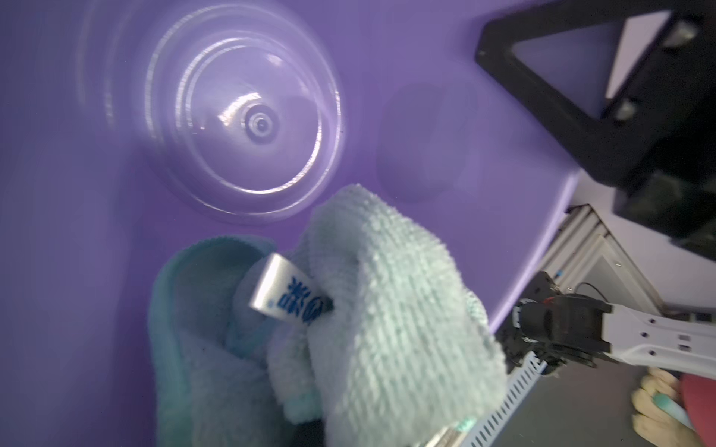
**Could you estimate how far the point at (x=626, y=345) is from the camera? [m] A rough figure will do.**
Approximately 0.31m.

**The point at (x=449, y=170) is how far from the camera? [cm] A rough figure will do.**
Approximately 15cm.

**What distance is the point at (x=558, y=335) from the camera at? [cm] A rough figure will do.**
Approximately 37cm.

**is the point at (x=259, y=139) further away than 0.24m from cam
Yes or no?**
No.

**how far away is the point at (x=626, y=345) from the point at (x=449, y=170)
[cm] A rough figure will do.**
Approximately 37cm.

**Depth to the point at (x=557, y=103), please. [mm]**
Approximately 110mm.

